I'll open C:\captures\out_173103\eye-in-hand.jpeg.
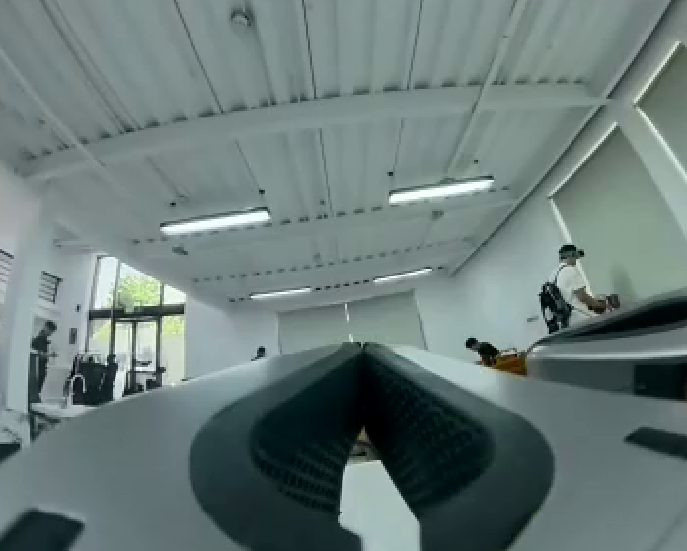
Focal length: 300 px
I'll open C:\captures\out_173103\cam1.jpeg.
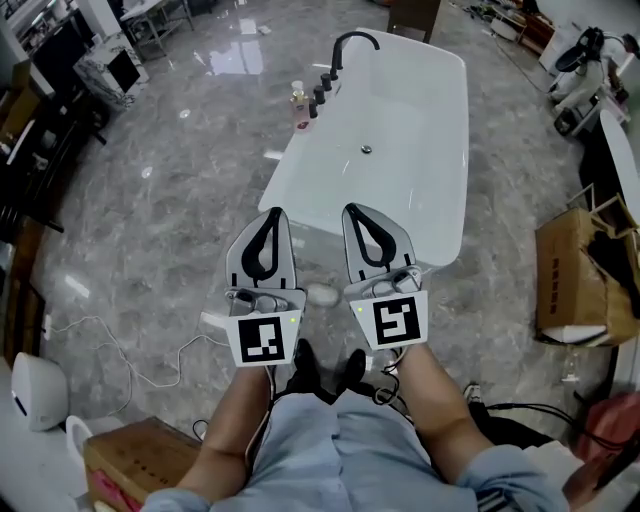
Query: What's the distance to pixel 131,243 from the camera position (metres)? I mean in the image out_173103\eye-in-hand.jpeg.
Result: 3.8
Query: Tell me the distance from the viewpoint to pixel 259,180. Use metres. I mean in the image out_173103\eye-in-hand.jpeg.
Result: 2.9
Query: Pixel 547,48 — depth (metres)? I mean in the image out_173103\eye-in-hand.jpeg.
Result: 1.6
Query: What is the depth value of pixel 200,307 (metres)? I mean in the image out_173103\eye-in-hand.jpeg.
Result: 5.6
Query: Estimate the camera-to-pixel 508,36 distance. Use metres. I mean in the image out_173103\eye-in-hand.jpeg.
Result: 1.4
